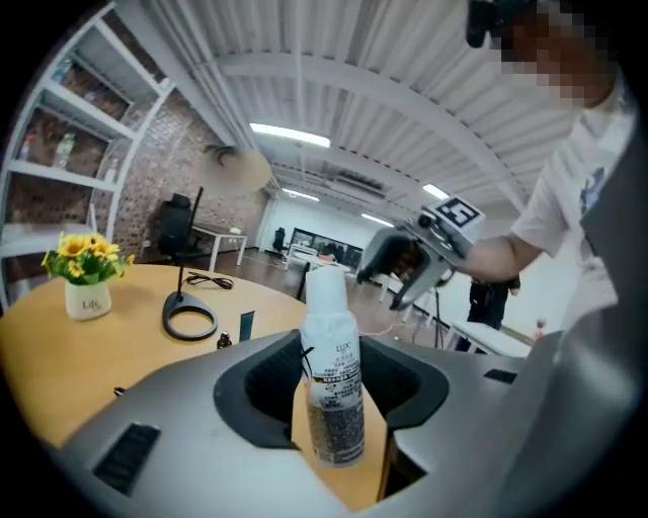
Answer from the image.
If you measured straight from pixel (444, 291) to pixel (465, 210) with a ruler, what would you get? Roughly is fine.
Approx. 4.2 meters.

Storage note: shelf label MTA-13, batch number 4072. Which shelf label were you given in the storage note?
The shelf label is MTA-13.

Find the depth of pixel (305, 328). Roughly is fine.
Approx. 0.1 meters.

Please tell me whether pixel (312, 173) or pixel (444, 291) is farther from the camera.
Pixel (312, 173).

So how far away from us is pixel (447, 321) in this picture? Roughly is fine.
Approx. 3.0 meters.

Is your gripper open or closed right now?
Partly open, around an object

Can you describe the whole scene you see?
I see a large room with a white ribbed ceiling, a brick wall and shelves on the left. A rounded wooden-colored table holds a white pot of flowers and a black stand with a ring-shaped base. A person in a white shirt is on the right with a gripper device, and there are more tables and another person farther back.

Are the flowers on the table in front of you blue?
No, the flowers are yellow.

